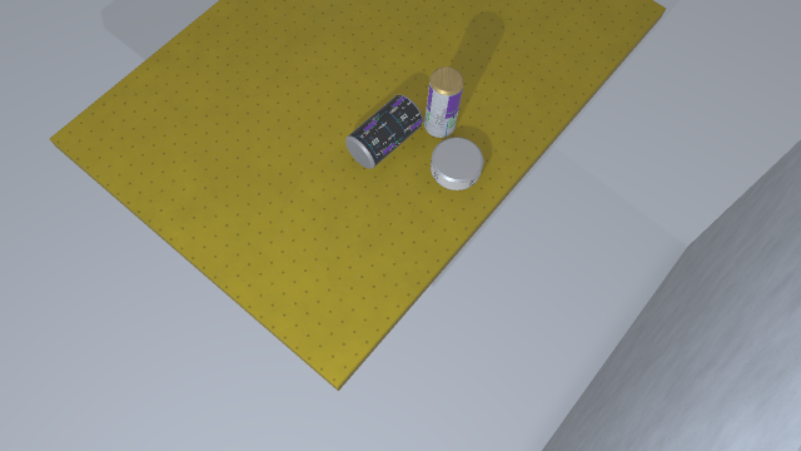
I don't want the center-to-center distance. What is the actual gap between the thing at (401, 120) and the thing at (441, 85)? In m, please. 0.006
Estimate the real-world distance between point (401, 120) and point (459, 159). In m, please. 0.114
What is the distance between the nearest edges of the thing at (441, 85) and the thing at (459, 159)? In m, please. 0.018
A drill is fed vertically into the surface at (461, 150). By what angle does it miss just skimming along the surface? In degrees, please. 90
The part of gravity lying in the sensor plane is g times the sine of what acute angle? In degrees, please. 24
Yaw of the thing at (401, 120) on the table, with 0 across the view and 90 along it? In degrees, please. 46
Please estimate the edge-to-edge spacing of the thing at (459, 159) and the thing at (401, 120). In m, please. 0.044
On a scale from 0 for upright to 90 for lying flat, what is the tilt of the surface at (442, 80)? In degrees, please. 89
